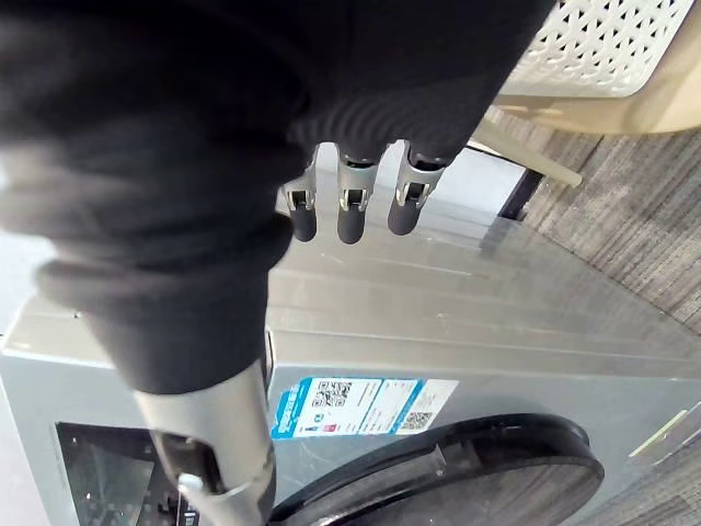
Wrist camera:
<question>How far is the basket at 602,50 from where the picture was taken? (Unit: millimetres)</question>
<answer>Approx. 188 mm.</answer>
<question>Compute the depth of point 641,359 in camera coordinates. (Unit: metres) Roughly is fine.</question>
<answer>Approx. 0.32 m.</answer>
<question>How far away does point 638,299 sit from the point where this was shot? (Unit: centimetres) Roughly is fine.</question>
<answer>Approx. 50 cm.</answer>
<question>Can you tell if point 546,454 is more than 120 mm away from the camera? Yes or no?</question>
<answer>Yes.</answer>
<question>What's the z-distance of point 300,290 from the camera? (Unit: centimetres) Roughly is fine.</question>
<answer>Approx. 27 cm.</answer>
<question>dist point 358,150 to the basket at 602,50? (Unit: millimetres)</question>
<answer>Approx. 185 mm.</answer>
